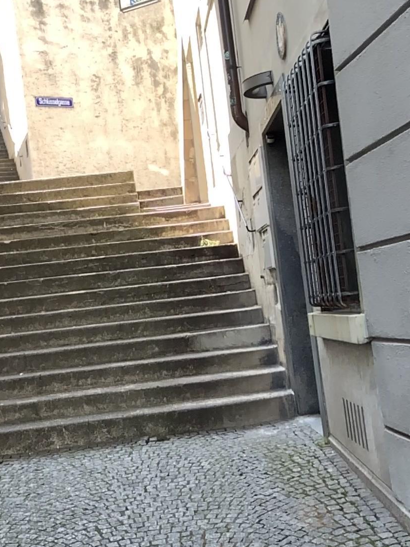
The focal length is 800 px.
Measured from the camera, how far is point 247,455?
16.2ft

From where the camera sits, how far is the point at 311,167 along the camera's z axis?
4235mm

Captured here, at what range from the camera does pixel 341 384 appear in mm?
4339

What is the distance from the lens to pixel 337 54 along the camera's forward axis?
360cm

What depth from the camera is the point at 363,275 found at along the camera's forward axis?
3.57 metres

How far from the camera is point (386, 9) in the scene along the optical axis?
303 centimetres

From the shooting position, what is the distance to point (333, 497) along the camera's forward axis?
13.0 ft

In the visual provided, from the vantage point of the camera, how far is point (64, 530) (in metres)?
3.87
